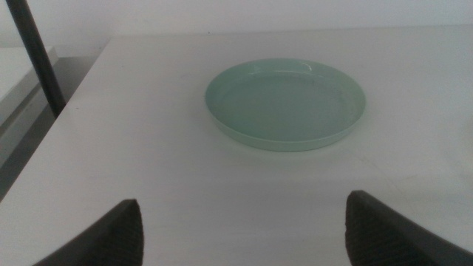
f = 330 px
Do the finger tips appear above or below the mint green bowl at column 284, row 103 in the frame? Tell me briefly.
In the frame, the finger tips are below the mint green bowl at column 284, row 103.
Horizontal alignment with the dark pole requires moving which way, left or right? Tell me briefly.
Left, judging by the image.
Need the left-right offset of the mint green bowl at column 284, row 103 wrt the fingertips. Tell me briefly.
About 2.2 inches to the right.
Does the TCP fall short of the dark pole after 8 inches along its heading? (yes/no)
yes
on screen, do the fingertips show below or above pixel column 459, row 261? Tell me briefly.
The fingertips appear above pixel column 459, row 261 in the 2D image.
